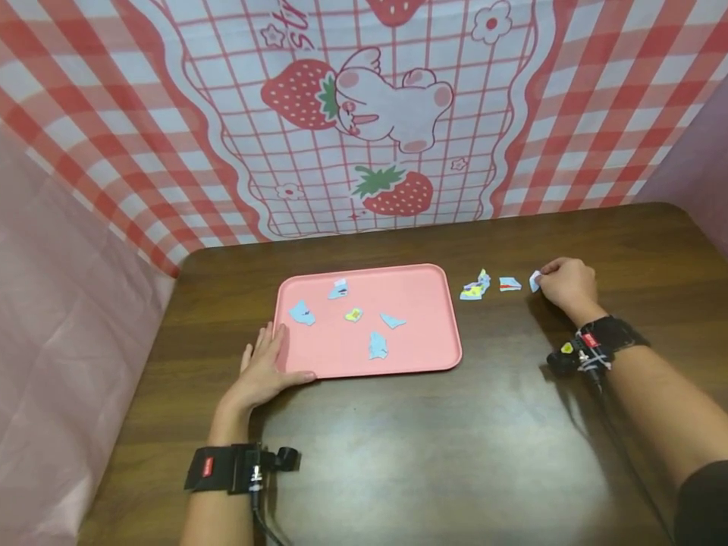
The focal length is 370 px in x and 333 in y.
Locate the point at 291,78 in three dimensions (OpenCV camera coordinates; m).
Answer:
(-0.093, -0.274, 0.469)

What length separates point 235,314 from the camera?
2.242 feet

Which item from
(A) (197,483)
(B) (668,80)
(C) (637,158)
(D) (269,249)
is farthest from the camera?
(D) (269,249)

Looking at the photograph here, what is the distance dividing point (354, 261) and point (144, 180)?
0.393 meters

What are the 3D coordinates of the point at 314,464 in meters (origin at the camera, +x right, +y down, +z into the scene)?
(-0.067, 0.286, 0.498)

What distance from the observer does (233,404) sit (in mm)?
482

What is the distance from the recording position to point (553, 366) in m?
0.515

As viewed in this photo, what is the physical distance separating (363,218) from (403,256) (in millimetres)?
114

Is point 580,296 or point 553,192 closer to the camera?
point 580,296

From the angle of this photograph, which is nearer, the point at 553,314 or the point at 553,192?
the point at 553,314

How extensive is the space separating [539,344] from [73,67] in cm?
75.0

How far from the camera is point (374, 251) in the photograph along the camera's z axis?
74.5cm

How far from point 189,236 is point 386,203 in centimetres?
40.9

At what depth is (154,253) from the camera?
2.285 feet

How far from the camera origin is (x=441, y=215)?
72.4cm

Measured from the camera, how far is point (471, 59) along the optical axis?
17.62 inches

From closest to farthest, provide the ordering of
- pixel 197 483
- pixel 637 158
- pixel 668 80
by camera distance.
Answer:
pixel 197 483 → pixel 668 80 → pixel 637 158

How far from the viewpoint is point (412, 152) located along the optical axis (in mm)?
571

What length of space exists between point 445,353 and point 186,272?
54.1cm

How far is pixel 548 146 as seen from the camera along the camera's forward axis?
59.7 cm

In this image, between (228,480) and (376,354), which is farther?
(376,354)

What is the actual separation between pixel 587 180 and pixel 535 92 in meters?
0.248

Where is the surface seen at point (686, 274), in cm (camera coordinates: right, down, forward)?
(52.0, 0.2, 58.7)
